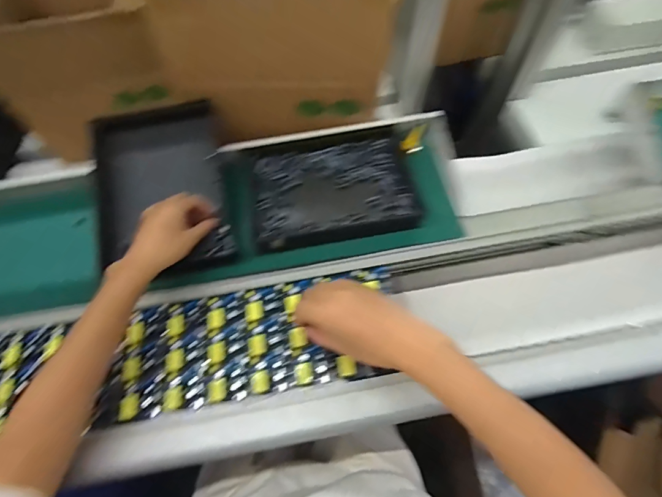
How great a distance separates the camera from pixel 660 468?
0.675 m

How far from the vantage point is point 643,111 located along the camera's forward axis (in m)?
0.576

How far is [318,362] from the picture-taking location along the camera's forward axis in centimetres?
40.0

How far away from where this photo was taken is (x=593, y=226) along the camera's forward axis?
48.3 centimetres

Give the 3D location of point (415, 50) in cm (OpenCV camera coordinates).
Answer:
(14.5, -34.0, 63.0)

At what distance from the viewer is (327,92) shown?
47.8 centimetres

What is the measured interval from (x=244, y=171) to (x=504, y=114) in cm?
61.5

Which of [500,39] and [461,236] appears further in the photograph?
[500,39]

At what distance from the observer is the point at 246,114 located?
0.506 meters

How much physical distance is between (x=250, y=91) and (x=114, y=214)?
0.242 meters

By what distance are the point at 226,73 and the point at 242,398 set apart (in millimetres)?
402

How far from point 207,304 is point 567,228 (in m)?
0.483

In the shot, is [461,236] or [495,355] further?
[461,236]

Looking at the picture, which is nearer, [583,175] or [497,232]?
[497,232]

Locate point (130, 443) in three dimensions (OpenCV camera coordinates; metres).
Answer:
(-0.213, 0.208, 0.366)

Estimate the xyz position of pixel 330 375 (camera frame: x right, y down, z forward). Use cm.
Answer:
(-0.1, 14.8, 40.5)

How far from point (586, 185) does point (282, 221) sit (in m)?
0.557

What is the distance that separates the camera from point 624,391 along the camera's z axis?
0.766m

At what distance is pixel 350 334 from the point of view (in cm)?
32.5

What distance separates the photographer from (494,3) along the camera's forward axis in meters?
0.722

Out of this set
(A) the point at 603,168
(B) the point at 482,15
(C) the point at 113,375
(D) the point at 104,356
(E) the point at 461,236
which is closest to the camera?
(D) the point at 104,356

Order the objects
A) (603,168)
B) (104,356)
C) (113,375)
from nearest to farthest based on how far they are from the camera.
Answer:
(104,356)
(113,375)
(603,168)
